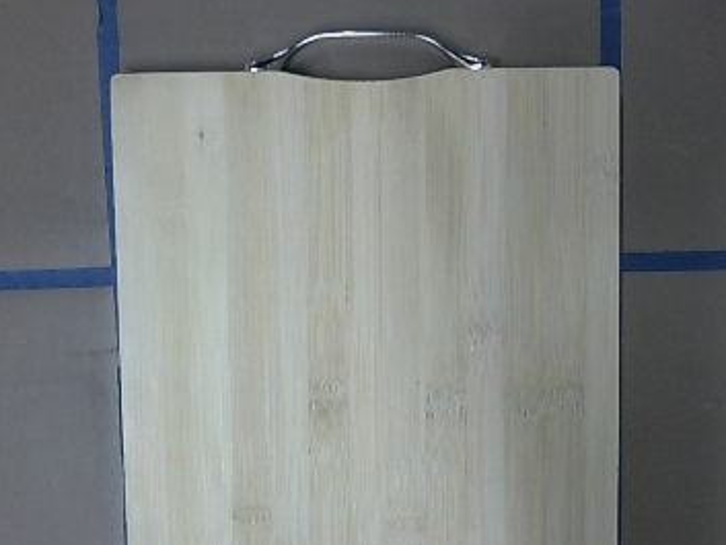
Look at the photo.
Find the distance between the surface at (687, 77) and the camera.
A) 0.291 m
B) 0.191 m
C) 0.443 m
C)
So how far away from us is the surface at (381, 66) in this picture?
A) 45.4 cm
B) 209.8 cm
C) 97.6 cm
A)
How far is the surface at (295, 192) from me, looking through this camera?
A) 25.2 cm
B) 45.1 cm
B)
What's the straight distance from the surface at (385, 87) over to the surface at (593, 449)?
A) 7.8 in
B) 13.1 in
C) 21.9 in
A)
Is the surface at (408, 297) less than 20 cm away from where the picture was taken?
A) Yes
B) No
B)
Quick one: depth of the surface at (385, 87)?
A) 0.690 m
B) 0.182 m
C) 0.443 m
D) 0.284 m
C)
